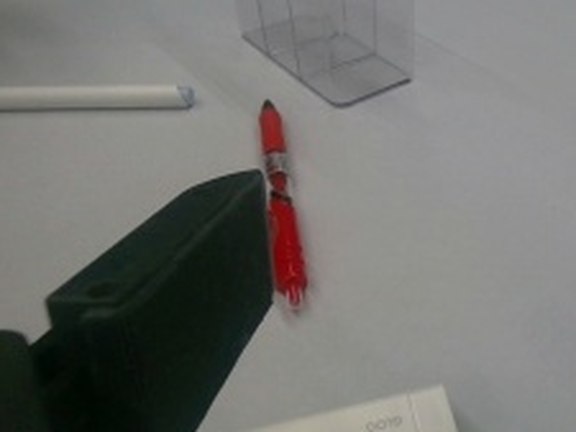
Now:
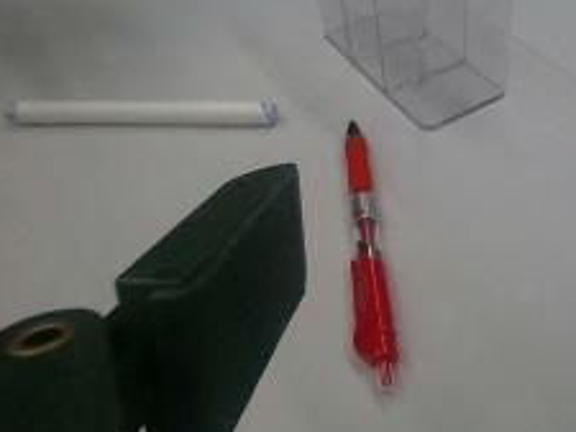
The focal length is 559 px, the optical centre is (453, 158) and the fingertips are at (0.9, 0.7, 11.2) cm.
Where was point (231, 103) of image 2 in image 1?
[146, 86]
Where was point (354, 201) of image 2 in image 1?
[267, 160]
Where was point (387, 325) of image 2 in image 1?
[296, 255]
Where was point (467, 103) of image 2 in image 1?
[376, 85]
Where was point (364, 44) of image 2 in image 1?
[280, 42]
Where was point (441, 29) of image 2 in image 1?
[352, 29]
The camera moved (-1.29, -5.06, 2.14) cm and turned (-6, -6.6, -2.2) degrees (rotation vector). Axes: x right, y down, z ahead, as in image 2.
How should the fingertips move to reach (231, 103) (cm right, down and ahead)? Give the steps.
Same point in image 1: (146, 86)
Lens distortion: small
With the camera's turn undone = (146, 86) rotated by (6, 6.6, 2.2) degrees = (224, 21)
Shift in y = 21 - 103 = -82 px
Pixels from centre = 21 - 158 = -137 px
Depth = (focal length * move down - pixels from centre * move ahead) / shift = (559 * (-5.06) - (-137) * 2.14) / (-82) = (-2828.54 - (-293.18)) / (-82) = -2535.36 / (-82) = 30.9 cm
Right of the camera = (x - centre x) * depth / focal length = (231 - 453) * 30.9 / 559 = -12.3 cm
Down from the camera = (y - centre y) * depth / focal length = (103 - 158) * 30.9 / 559 = -3.0 cm
From the fingertips = (right, down, depth) - fingertips = (-12.3, -3.0, 30.9) - (0.9, 0.7, 11.2) = (-13.2, -3.7, 19.7) cm
Between the fingers? no
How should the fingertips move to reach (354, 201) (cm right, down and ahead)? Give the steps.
Same point in image 1: (267, 160)
Lens distortion: small
With the camera's turn undone = (267, 160) rotated by (6, 6.6, 2.2) degrees = (337, 96)
Shift in y = 96 - 201 = -105 px
Pixels from centre = 96 - 158 = -62 px
Depth = (focal length * move down - pixels from centre * move ahead) / shift = (559 * (-5.06) - (-62) * 2.14) / (-105) = (-2828.54 - (-132.68)) / (-105) = -2695.86 / (-105) = 25.7 cm
Right of the camera = (x - centre x) * depth / focal length = (354 - 453) * 25.7 / 559 = -4.6 cm
Down from the camera = (y - centre y) * depth / focal length = (201 - 158) * 25.7 / 559 = 2.0 cm
From the fingertips = (right, down, depth) - fingertips = (-4.6, 2.0, 25.7) - (0.9, 0.7, 11.2) = (-5.5, 1.3, 14.5) cm
Between the fingers? no
